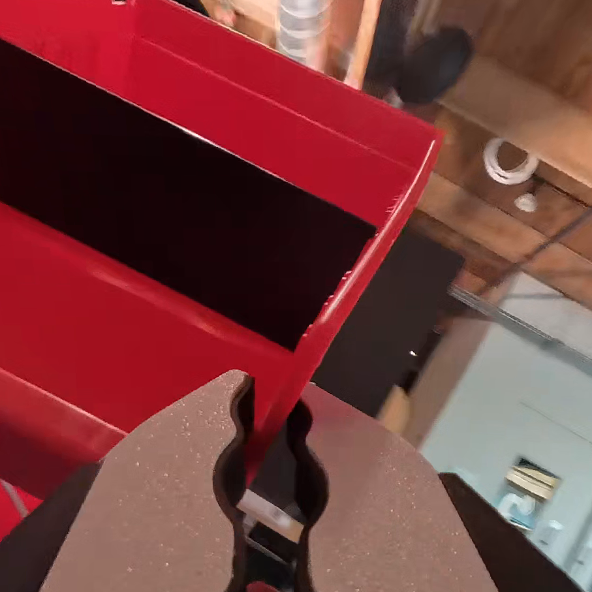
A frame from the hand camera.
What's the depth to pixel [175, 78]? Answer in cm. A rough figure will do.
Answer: 36
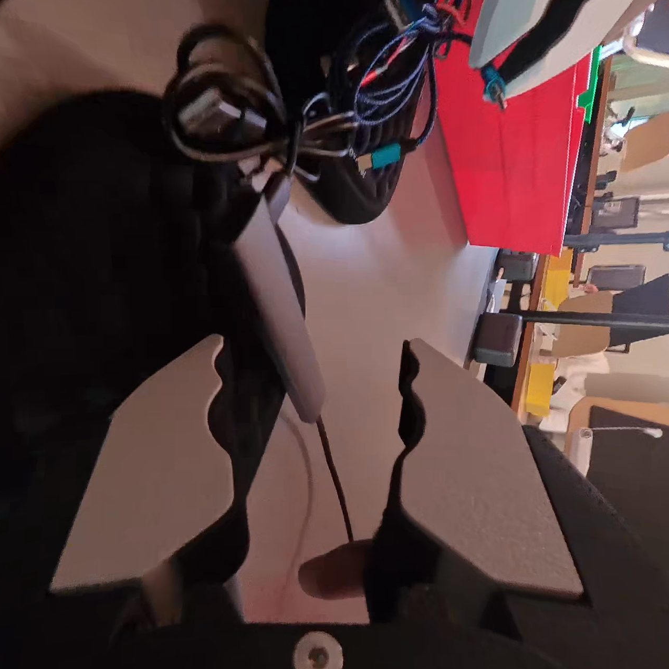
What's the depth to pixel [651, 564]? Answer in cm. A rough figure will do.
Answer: 6
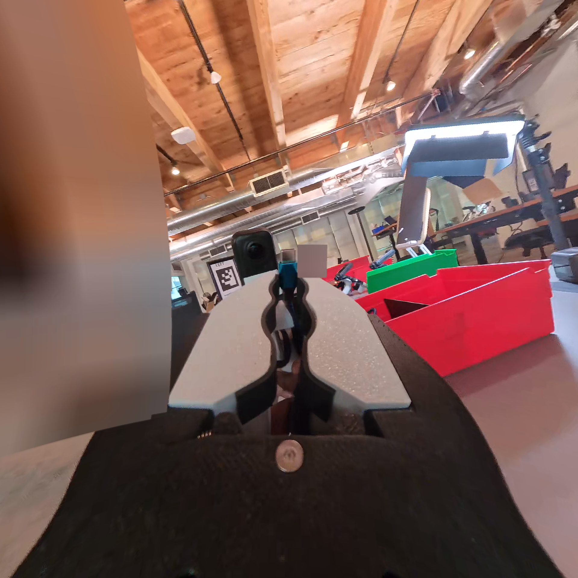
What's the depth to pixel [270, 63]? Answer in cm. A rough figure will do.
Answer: 253
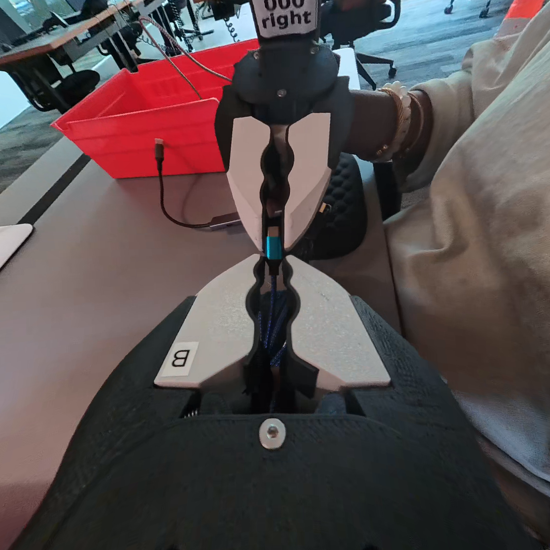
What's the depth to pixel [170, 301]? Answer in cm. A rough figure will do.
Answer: 26
